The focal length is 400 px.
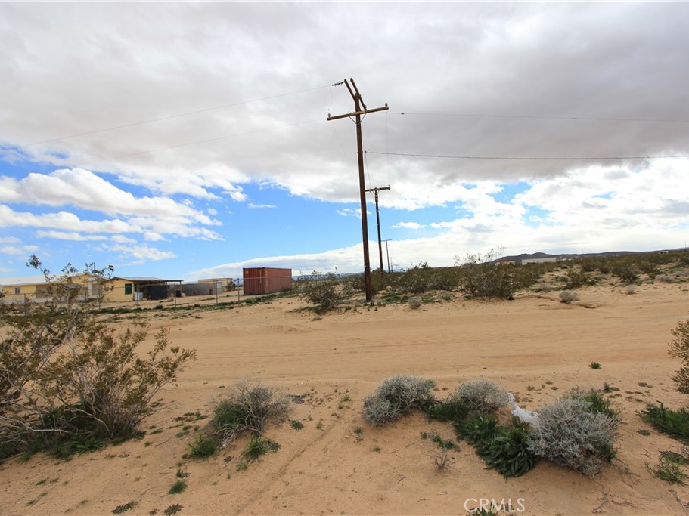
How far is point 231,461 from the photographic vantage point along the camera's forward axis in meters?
4.50

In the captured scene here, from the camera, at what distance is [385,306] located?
1519cm

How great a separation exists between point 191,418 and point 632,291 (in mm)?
15694

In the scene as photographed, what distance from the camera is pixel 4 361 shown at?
198 inches

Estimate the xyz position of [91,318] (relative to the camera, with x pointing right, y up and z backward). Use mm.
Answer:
(-3959, -954, -6118)

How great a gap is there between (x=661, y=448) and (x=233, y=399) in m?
4.72

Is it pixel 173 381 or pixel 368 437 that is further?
pixel 173 381

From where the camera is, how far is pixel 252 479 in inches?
165

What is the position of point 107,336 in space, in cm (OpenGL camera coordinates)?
(-323, -108, -533)

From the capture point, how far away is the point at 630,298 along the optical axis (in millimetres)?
13677

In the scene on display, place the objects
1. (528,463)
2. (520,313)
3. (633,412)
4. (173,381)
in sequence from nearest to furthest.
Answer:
(528,463) → (633,412) → (173,381) → (520,313)

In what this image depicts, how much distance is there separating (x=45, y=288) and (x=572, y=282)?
754 inches

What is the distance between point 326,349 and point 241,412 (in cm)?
421

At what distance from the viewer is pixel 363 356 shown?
27.0 feet

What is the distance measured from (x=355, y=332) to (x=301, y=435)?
6.40 m

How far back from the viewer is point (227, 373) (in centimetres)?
764

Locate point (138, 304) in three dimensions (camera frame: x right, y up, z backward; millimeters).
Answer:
(-15056, -3403, -28613)

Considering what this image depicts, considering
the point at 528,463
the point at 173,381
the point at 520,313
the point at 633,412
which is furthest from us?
the point at 520,313

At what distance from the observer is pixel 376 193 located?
34572mm

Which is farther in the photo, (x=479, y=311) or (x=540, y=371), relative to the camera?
(x=479, y=311)

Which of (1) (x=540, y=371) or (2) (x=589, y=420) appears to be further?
(1) (x=540, y=371)

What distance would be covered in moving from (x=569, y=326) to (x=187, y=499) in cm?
929

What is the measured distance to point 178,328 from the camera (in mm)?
14134
